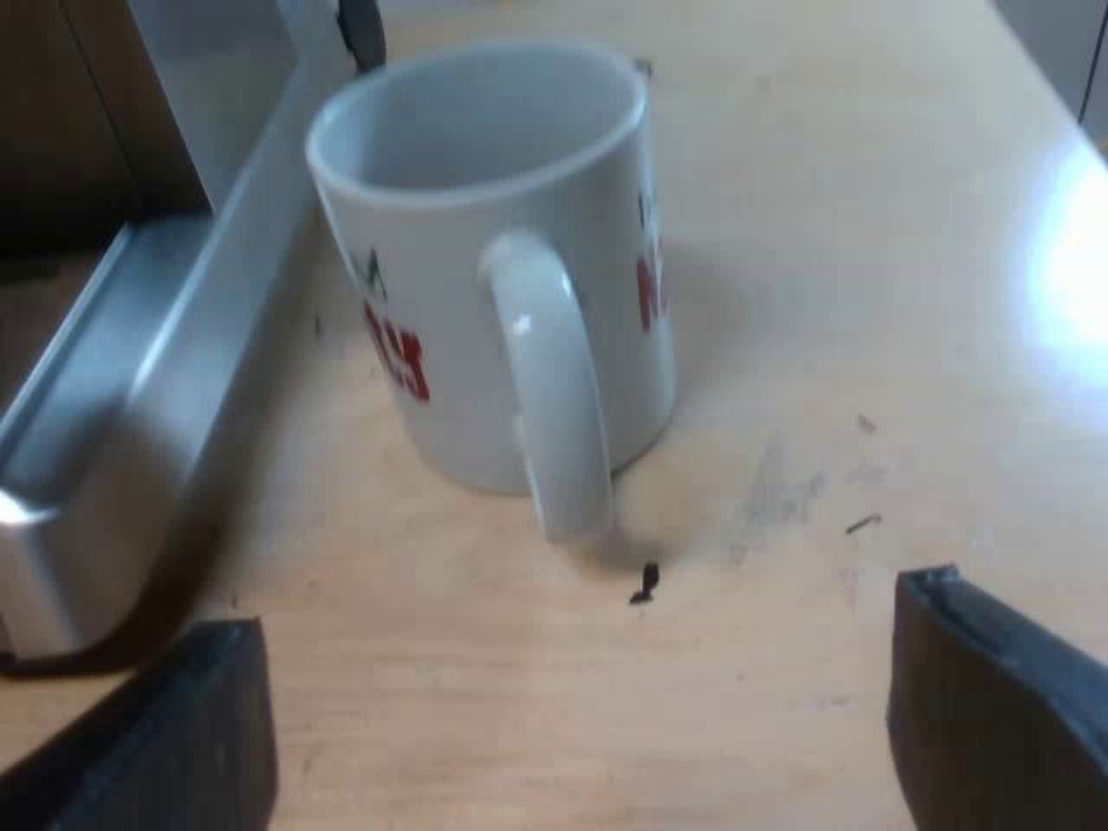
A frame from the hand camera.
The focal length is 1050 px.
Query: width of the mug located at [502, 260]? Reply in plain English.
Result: 7.5 centimeters or so.
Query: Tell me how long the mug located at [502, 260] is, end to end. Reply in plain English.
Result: That's around 11.8 centimeters.
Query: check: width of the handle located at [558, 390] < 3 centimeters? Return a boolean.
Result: true
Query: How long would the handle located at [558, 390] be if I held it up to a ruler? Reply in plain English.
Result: Maybe 6.9 centimeters.
